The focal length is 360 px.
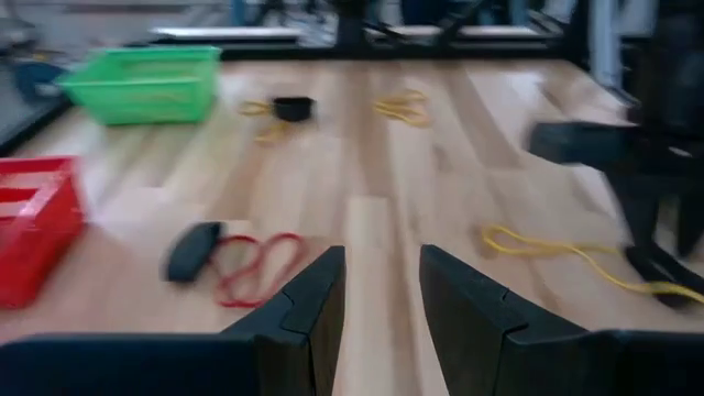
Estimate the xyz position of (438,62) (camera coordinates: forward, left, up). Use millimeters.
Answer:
(575, -136, 225)

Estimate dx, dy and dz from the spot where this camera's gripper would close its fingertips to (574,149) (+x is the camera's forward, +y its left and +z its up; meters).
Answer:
(0.097, -0.119, 0.049)

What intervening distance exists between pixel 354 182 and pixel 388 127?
11.2 cm

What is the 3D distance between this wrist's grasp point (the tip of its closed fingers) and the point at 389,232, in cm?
18.5

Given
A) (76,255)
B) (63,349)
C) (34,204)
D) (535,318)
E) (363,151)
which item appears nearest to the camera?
(63,349)

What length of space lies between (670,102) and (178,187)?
379mm

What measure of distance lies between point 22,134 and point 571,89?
688mm

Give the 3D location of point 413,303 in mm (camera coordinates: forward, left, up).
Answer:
(243, -40, -70)

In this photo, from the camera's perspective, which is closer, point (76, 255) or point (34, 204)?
point (34, 204)

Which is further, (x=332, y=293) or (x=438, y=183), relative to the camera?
(x=438, y=183)

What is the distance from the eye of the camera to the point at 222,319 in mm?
234

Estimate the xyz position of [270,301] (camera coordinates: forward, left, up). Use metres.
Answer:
(0.069, 0.016, -0.019)

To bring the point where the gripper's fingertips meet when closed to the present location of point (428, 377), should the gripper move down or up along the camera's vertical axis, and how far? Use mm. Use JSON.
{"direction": "down", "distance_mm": 83}

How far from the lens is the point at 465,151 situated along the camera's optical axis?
382mm

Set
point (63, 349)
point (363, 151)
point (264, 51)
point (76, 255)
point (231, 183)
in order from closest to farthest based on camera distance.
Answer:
1. point (63, 349)
2. point (76, 255)
3. point (231, 183)
4. point (363, 151)
5. point (264, 51)

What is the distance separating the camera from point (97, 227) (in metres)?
0.299

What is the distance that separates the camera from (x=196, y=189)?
33.6 cm

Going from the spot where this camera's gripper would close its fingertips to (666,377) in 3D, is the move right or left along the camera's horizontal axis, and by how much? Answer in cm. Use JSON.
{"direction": "right", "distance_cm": 2.2}

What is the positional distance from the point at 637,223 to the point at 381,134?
25.1 cm

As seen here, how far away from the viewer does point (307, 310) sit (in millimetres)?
66

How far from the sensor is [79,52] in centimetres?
307.2

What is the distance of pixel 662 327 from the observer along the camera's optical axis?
0.228 m

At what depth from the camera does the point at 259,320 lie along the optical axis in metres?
0.062

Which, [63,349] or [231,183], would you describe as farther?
[231,183]

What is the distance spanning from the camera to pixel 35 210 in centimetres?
23.7

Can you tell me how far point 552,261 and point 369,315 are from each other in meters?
0.148

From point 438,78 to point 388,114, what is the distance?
0.137 metres
